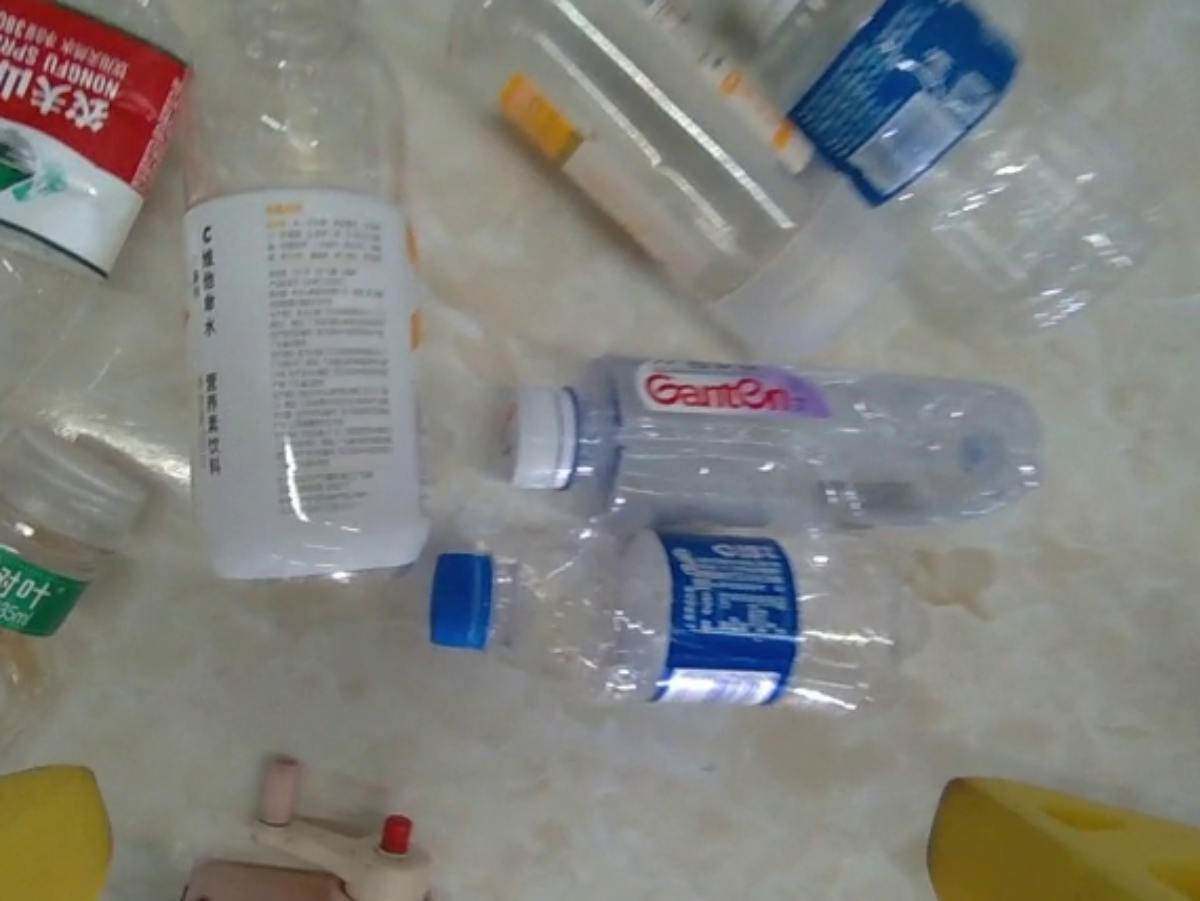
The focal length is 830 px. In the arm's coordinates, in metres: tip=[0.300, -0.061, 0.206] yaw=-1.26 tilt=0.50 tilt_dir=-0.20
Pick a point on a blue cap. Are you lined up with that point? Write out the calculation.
Blue cap: pixel (464, 577)
Spot straight below the gripper: (371, 598)
Offset right in the image ≈ 0.025 m
Offset up in the image ≈ 0.010 m
Image right, in the arm's axes = (cos(yaw), sin(yaw)) = (cos(-1.26), sin(-1.26)) = (0.306, -0.952)
Image up, in the arm's axes = (-sin(yaw), cos(yaw)) = (0.952, 0.306)
Move = offset right · image right + offset up · image up = 0.025 · (0.306, -0.952) + 0.010 · (0.952, 0.306) = (0.017, -0.021) m
Target = tip + move = (0.300, -0.061) + (0.017, -0.021) = (0.317, -0.082) m
Length of the move = √(0.017² + (-0.021)²) = 0.027 m
Lined up (within 0.02 m)? 0.027 ≥ 0.02, so no
